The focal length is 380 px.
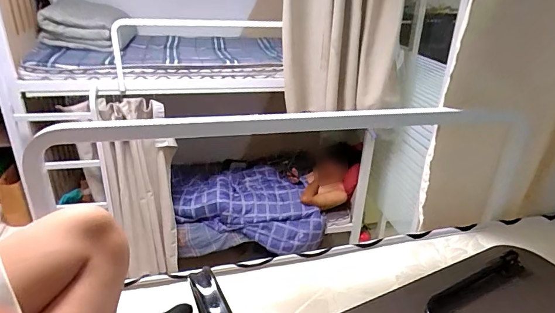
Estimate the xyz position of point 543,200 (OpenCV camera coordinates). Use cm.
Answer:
(62.7, 10.4, 90.3)

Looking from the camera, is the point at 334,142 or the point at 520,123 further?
the point at 334,142

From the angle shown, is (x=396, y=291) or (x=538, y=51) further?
(x=538, y=51)

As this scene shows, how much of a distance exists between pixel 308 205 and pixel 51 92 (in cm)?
160.9

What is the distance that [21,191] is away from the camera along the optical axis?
2158 millimetres

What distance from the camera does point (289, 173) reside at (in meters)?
2.695

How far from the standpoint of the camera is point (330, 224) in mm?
2641

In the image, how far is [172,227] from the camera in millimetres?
2191

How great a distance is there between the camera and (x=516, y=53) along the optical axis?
854 mm

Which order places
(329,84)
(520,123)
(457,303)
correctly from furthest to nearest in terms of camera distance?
(329,84)
(520,123)
(457,303)

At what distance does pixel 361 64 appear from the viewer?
2.231 meters

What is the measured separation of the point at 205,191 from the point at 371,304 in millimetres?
1873

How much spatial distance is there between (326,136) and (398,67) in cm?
60.2

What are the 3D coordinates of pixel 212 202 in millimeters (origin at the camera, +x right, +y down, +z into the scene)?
(-396, 282, 2348)

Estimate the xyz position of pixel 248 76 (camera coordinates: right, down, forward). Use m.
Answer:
(-0.157, -0.434, 2.082)

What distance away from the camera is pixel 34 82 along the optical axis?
6.665 ft

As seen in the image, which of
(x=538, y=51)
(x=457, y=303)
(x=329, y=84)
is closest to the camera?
(x=457, y=303)

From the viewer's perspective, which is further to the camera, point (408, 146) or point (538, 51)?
point (408, 146)

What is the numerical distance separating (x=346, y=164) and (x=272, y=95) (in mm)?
783

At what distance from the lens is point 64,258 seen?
431mm

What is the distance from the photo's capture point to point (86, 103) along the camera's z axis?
2.020 m

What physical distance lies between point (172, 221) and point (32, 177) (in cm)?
156.1

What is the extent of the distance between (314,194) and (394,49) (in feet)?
3.322
